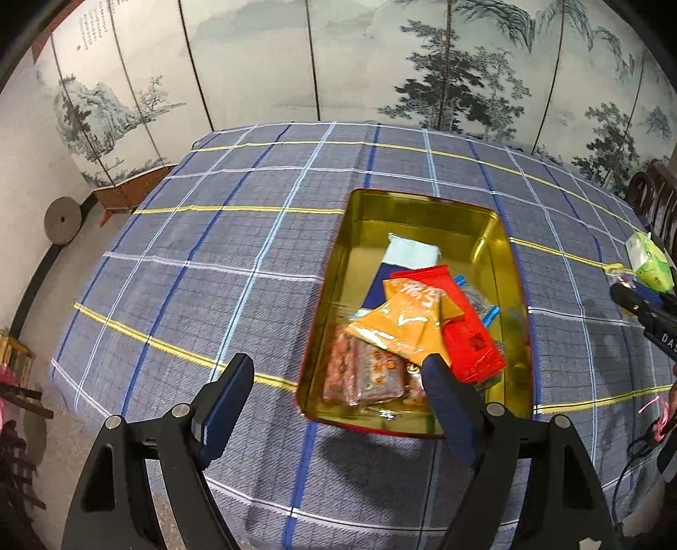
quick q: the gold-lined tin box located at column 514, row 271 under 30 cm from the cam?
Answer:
Yes.
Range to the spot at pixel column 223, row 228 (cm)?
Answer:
Estimated at 32.7 cm.
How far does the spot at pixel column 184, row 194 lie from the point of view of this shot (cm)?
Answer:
39.1 cm.
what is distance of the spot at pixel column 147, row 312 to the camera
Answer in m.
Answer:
Maybe 0.257 m.
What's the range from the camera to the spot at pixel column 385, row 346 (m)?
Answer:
About 0.155 m from the camera.
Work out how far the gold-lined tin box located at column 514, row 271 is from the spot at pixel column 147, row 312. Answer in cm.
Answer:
About 40.9 cm, straight-line.
